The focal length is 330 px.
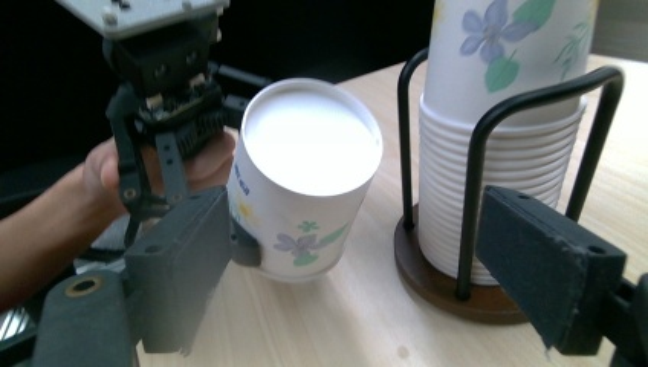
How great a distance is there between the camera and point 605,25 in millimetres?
1291

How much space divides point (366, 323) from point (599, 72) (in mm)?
165

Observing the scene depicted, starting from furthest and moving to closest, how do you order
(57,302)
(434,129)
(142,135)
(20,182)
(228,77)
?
(20,182) > (228,77) > (142,135) > (434,129) > (57,302)

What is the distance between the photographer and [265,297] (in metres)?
0.226

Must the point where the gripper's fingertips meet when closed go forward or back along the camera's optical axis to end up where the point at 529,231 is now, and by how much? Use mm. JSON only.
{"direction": "back", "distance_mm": 38}

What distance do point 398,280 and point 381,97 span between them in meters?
0.304

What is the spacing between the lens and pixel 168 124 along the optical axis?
18.4cm

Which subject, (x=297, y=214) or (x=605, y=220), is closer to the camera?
(x=297, y=214)

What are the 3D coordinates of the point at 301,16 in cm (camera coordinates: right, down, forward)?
(-5.5, -42.7, 84.7)

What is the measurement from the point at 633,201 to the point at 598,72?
17.1cm

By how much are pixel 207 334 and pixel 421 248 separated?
14.8 cm

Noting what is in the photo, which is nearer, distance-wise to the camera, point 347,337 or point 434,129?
point 434,129

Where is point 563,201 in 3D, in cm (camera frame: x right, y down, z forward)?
(17.9, 1.4, 24.6)

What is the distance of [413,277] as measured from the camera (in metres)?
0.203

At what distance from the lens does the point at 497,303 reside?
180mm

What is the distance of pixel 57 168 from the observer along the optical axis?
0.386 meters

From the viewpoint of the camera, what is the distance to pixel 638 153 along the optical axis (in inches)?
10.76

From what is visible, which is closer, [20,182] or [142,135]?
[142,135]

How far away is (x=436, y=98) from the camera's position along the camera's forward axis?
6.03 inches

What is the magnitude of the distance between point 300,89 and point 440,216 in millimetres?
102

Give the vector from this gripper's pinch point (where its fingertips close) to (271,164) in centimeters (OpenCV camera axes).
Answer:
(-2.7, -1.3, 0.3)

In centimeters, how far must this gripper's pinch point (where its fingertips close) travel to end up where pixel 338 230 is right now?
3.0

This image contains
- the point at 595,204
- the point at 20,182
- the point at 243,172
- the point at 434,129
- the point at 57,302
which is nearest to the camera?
the point at 57,302

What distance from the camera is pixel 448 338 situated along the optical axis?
0.182 metres

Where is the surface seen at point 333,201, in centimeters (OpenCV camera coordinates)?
(0.4, 0.6, 11.8)

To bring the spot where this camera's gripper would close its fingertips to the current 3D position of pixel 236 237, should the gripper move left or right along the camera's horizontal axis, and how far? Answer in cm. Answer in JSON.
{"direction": "left", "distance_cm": 4.8}

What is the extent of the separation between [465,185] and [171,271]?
0.400ft
